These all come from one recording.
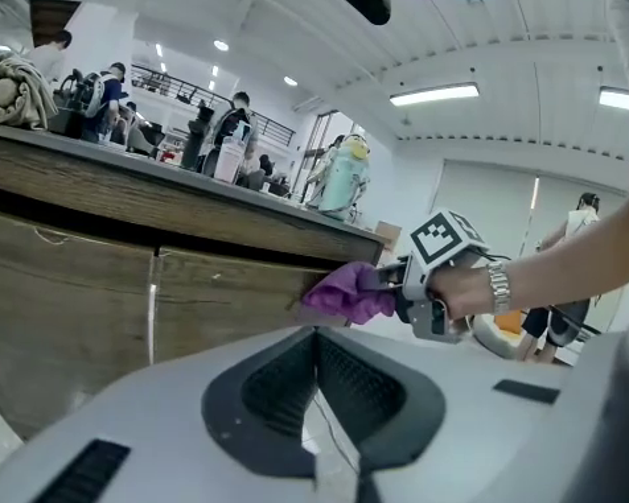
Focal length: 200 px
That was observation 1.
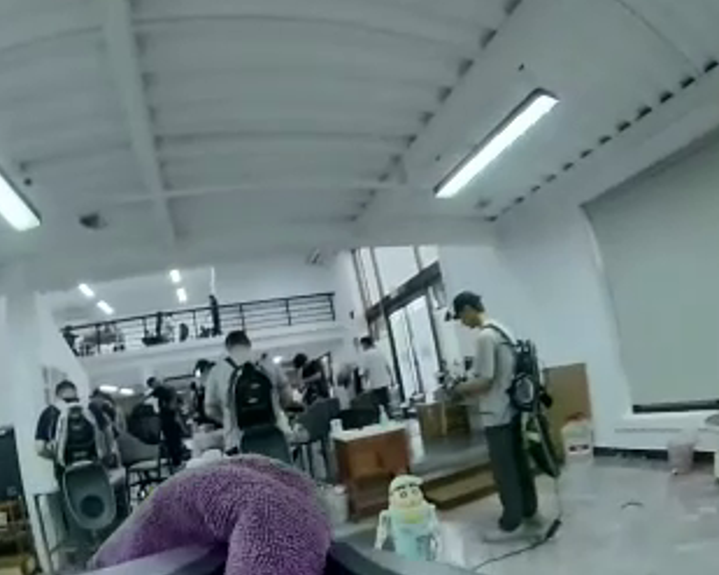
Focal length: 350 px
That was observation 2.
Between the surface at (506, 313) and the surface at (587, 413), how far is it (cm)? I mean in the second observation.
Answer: 152
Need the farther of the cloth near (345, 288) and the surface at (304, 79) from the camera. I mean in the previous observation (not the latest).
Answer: surface at (304, 79)
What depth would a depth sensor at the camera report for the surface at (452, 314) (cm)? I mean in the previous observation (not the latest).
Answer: 23
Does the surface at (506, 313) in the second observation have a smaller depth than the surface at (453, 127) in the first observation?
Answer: Nope
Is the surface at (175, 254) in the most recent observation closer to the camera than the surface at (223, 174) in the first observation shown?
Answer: Nope
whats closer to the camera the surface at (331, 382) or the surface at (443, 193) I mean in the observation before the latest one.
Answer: surface at (331, 382)
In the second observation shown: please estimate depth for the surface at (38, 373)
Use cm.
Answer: 224
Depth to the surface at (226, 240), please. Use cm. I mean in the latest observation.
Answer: 323
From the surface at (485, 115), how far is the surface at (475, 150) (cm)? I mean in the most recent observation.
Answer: 30
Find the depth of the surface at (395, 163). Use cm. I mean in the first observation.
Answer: 392
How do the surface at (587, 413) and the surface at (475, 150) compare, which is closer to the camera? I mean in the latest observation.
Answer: surface at (475, 150)
